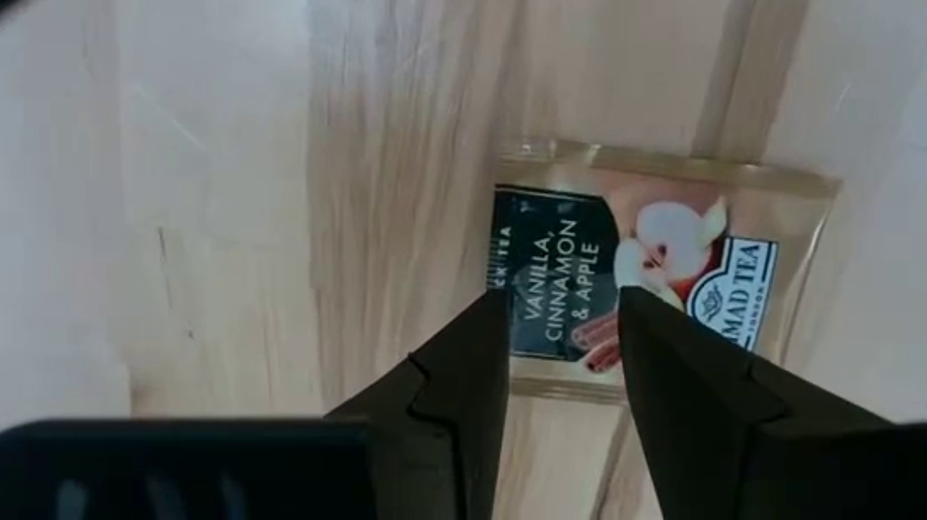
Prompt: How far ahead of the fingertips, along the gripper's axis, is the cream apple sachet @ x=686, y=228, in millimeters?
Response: Something like 27 millimeters.

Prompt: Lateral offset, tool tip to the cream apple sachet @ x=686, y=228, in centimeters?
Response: That's 3.0 centimeters to the right.

